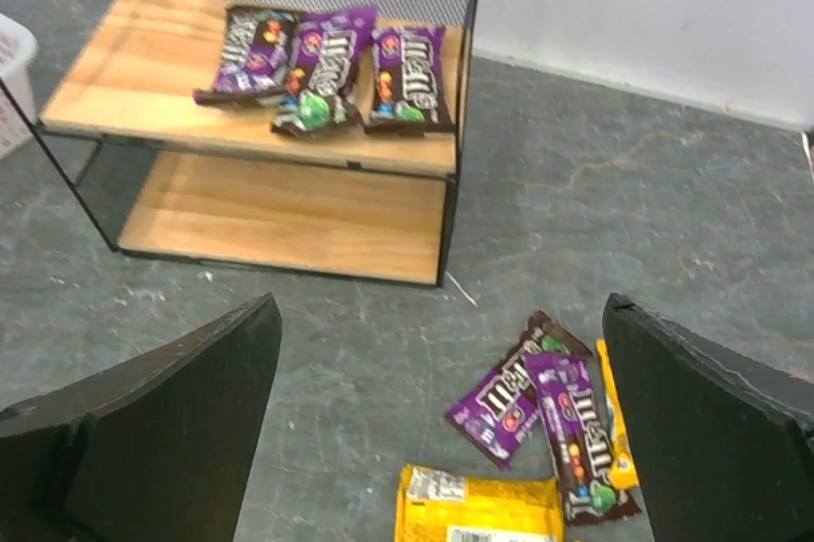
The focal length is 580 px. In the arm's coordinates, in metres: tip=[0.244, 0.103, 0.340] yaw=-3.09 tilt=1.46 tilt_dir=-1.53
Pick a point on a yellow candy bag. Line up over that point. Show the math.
Yellow candy bag: at (471, 518)
Spot straight below the gripper: (404, 505)
Offset right in the picture ≈ 0.048 m
Offset up in the picture ≈ -0.008 m
Picture right, in the arm's axes = (cos(yaw), sin(yaw)) = (cos(-3.09), sin(-3.09)) = (-0.999, -0.052)
Picture up, in the arm's axes = (-sin(yaw), cos(yaw)) = (0.052, -0.999)
Move = offset right · picture right + offset up · picture up = 0.048 · (-0.999, -0.052) + (-0.008) · (0.052, -0.999) = (-0.048, 0.005) m
Goal = tip + move = (0.244, 0.103) + (-0.048, 0.005) = (0.196, 0.108) m
Length of the move = √((-0.048)² + 0.005²) = 0.048 m
Lined up to begin with (within 0.02 m)? 0.048 ≥ 0.02, so no
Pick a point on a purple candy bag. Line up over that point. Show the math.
Purple candy bag: at (494, 415)
Spot straight below the gripper: (404, 505)
Offset right in the picture ≈ 0.069 m
Offset up in the picture ≈ 0.068 m
Picture right, in the arm's axes = (cos(yaw), sin(yaw)) = (cos(-3.09), sin(-3.09)) = (-0.999, -0.052)
Picture up, in the arm's axes = (-sin(yaw), cos(yaw)) = (0.052, -0.999)
Move = offset right · picture right + offset up · picture up = 0.069 · (-0.999, -0.052) + 0.068 · (0.052, -0.999) = (-0.065, -0.072) m
Goal = tip + move = (0.244, 0.103) + (-0.065, -0.072) = (0.179, 0.031) m
Length of the move = √((-0.065)² + (-0.072)²) = 0.097 m
Lined up to begin with (within 0.02 m)? 0.097 ≥ 0.02, so no
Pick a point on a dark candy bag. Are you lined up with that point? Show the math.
Dark candy bag: at (593, 501)
Spot straight below the gripper: (404, 505)
Offset right in the picture ≈ 0.140 m
Offset up in the picture ≈ 0.005 m
Picture right, in the arm's axes = (cos(yaw), sin(yaw)) = (cos(-3.09), sin(-3.09)) = (-0.999, -0.052)
Picture up, in the arm's axes = (-sin(yaw), cos(yaw)) = (0.052, -0.999)
Move = offset right · picture right + offset up · picture up = 0.140 · (-0.999, -0.052) + 0.005 · (0.052, -0.999) = (-0.140, -0.012) m
Goal = tip + move = (0.244, 0.103) + (-0.140, -0.012) = (0.104, 0.091) m
Length of the move = √((-0.140)² + (-0.012)²) = 0.141 m
Lined up (within 0.02 m)? 0.141 ≥ 0.02, so no
